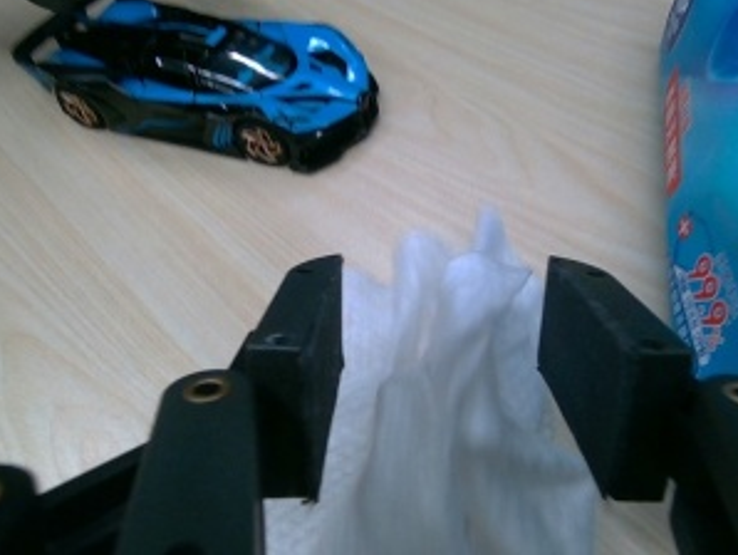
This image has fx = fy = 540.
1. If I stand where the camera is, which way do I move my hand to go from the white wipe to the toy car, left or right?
Left.
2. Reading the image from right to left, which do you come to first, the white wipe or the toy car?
The white wipe.
